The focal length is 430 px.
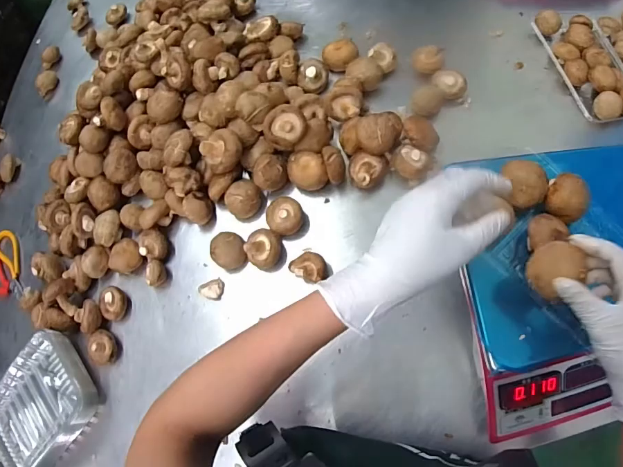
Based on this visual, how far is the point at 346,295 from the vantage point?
303mm

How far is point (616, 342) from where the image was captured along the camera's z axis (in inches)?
10.23

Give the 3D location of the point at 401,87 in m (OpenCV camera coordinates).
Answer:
(0.123, -0.215, 0.589)

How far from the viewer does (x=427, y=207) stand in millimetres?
306

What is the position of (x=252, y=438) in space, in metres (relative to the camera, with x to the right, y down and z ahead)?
(-0.050, 0.143, 0.277)

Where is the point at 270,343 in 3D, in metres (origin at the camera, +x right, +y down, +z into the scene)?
(-0.033, 0.080, 0.308)

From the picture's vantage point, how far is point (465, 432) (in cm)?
43.5

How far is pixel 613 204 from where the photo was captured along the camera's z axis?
1.219 feet

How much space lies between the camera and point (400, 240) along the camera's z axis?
307mm

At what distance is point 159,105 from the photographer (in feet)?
1.690

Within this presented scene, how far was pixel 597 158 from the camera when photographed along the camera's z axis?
1.289 feet

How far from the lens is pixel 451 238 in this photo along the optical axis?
298 mm

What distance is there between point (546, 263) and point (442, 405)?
235mm
